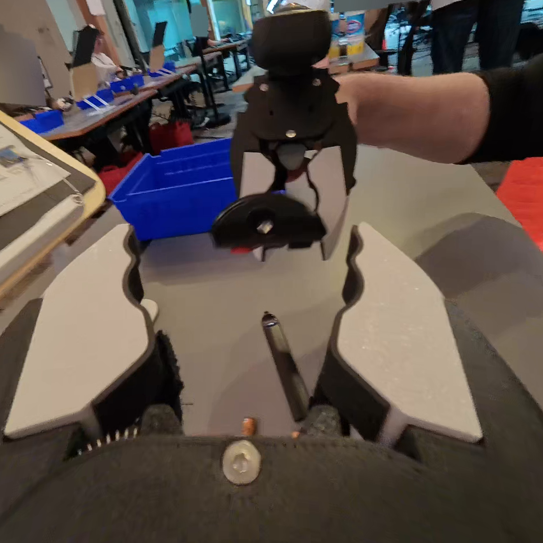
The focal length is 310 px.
The camera depth at the spot at pixel [27, 148] is 32.9 cm.
The distance from the camera to the spot at pixel [112, 178] is 252.6 cm.
Measured from the camera, the spot at pixel [70, 140] sits behind the spot at pixel [501, 529] by 203.2 cm.
